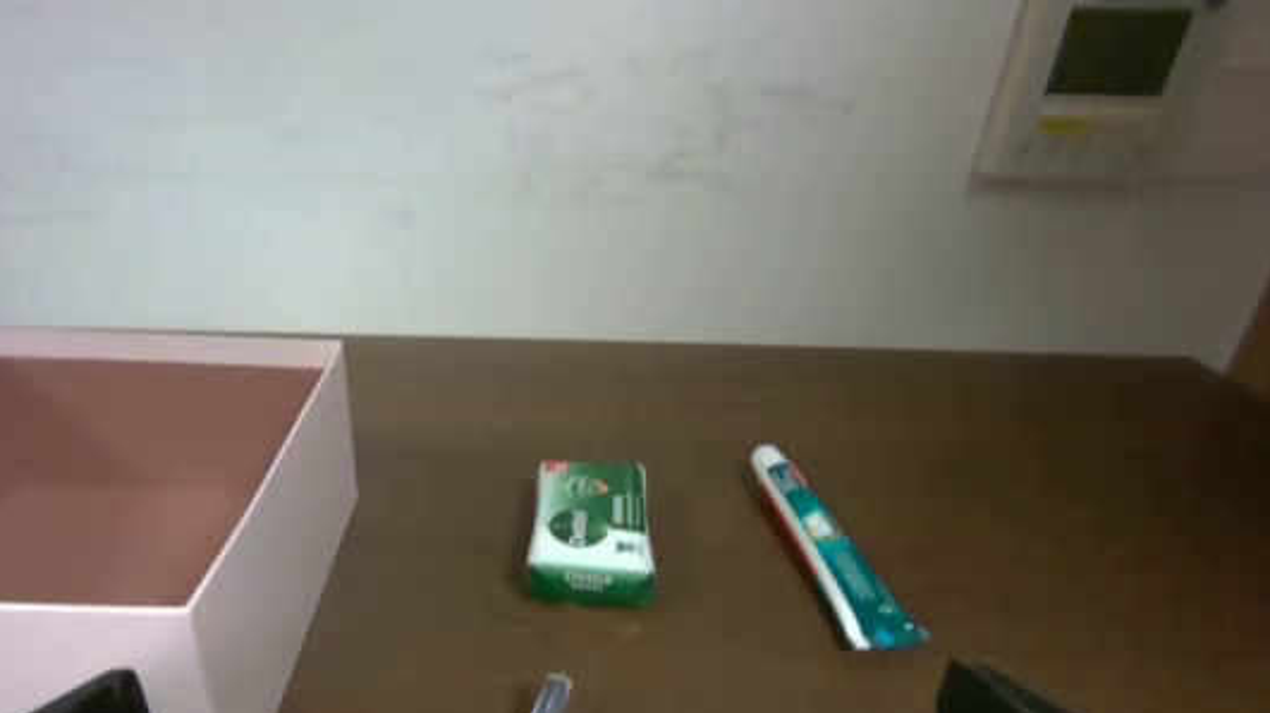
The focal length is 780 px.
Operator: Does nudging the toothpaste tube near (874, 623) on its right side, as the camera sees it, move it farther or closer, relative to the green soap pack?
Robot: closer
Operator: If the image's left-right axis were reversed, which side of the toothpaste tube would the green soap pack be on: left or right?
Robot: right
